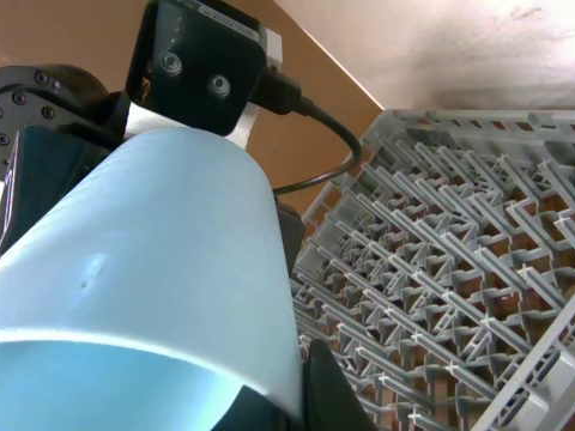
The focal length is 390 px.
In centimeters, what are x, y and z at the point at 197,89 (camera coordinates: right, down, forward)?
(-3.5, -4.9, 15.0)

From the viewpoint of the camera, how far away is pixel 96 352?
100 millimetres

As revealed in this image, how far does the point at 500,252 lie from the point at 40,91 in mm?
471

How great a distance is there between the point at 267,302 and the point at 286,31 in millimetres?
869

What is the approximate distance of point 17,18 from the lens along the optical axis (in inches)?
27.30

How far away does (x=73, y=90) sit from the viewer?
0.206 meters

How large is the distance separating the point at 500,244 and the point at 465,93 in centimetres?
28.5

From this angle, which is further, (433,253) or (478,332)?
(433,253)

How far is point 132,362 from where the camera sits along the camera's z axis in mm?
104

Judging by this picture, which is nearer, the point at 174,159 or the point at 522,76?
the point at 174,159

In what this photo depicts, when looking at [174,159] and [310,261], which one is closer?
[174,159]

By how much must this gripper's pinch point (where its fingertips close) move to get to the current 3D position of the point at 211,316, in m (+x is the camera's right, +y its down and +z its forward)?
(-0.015, -0.019, -0.033)

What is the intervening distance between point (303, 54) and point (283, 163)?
245 millimetres

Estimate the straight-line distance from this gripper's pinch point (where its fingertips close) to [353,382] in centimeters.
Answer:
45.8

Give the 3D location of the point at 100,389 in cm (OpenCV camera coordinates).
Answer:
(-4.7, 4.4, 9.9)

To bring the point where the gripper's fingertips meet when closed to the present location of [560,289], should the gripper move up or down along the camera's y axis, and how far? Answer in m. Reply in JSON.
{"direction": "down", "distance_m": 0.038}

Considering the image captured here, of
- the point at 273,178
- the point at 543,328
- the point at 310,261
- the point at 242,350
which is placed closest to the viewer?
the point at 242,350

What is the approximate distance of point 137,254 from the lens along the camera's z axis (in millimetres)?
67

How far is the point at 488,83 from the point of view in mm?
556

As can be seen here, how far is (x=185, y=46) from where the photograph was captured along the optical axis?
0.458ft

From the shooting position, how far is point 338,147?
93.1 cm

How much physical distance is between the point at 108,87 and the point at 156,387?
0.785 metres

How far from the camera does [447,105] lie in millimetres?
701

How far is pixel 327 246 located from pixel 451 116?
0.311m

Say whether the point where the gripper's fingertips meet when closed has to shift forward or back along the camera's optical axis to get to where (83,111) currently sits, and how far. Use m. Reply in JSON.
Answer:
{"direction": "forward", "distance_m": 0.109}

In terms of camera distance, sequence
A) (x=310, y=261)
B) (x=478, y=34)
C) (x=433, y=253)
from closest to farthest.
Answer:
(x=478, y=34) → (x=433, y=253) → (x=310, y=261)

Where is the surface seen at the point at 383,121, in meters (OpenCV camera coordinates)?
(0.176, -0.171, 0.703)
